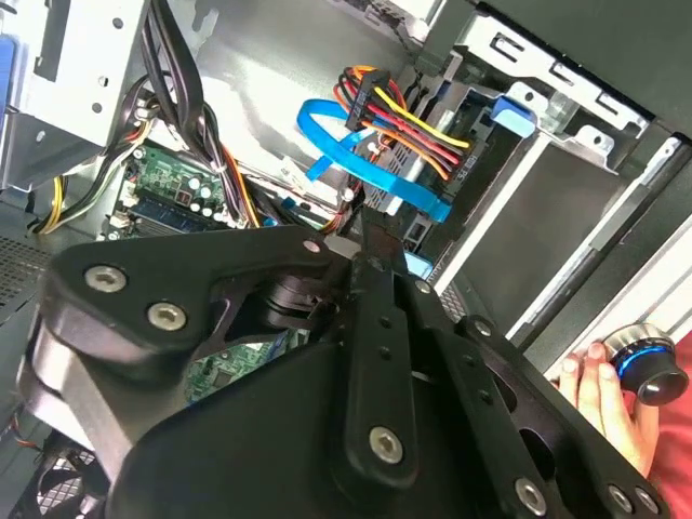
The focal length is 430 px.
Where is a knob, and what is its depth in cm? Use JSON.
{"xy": [654, 369], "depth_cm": 38.6}
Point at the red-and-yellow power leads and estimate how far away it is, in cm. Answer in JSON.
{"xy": [416, 123], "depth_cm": 17.0}
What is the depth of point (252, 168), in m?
0.331
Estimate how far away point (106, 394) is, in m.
0.067
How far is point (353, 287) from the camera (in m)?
0.115
